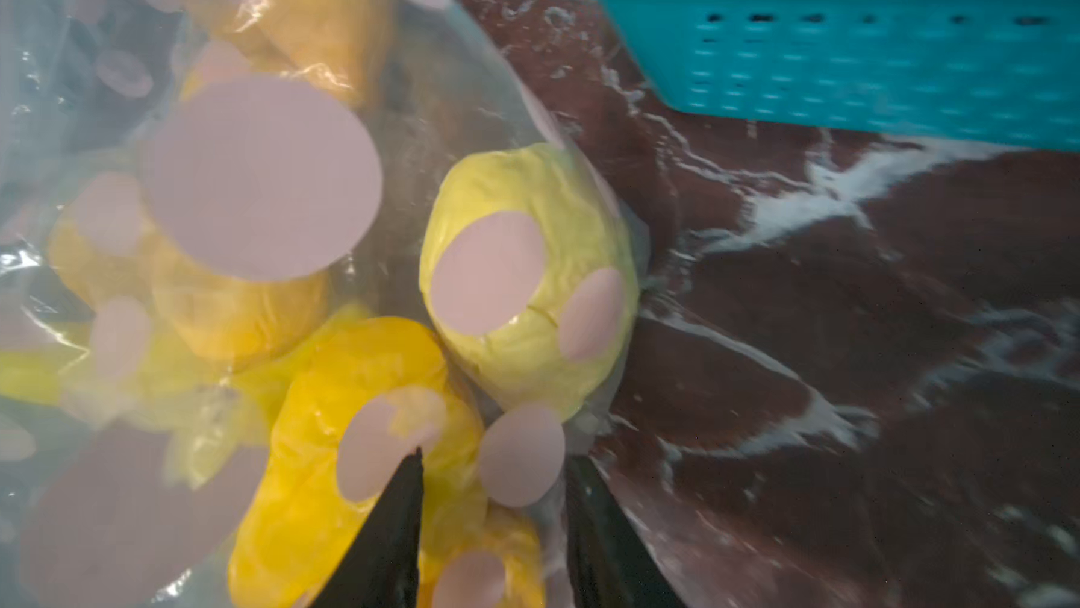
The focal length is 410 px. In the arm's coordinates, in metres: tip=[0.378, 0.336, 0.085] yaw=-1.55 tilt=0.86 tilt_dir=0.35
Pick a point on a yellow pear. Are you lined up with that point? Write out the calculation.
Yellow pear: at (461, 493)
Where the gripper would land if lowered straight down: (556, 446)
Error right in the picture ~ -0.009 m
Error up in the picture ~ -0.005 m
Picture right, in the arm's axes = (cos(yaw), sin(yaw)) = (cos(-1.55), sin(-1.55)) = (0.021, -1.000)
Picture up, in the arm's axes = (-sin(yaw), cos(yaw)) = (1.000, 0.021)
Move = error right * picture right + error up * picture up = -0.009 * (0.021, -1.000) + (-0.005) * (1.000, 0.021) = (-0.005, 0.009) m
Goal = tip + move = (0.378, 0.336) + (-0.005, 0.009) = (0.373, 0.345) m
Length of the move = sqrt((-0.005)**2 + 0.009**2) = 0.010 m
Lined up (within 0.02 m)? 0.010 < 0.02, so yes
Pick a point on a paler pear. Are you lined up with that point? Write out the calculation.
Paler pear: at (524, 264)
Where the gripper would land if lowered straight down: (556, 446)
Error right in the picture ~ 0.010 m (measured parallel to the ground, though from here the point appears left of the landing spot)
Error up in the picture ~ 0.045 m
Picture right, in the arm's axes = (cos(yaw), sin(yaw)) = (cos(-1.55), sin(-1.55)) = (0.021, -1.000)
Picture up, in the arm's axes = (-sin(yaw), cos(yaw)) = (1.000, 0.021)
Move = error right * picture right + error up * picture up = 0.010 * (0.021, -1.000) + 0.045 * (1.000, 0.021) = (0.045, -0.009) m
Goal = tip + move = (0.378, 0.336) + (0.045, -0.009) = (0.423, 0.327) m
Length of the move = sqrt(0.045**2 + (-0.009)**2) = 0.046 m
Lined up (within 0.02 m)? 0.046 >= 0.02, so no
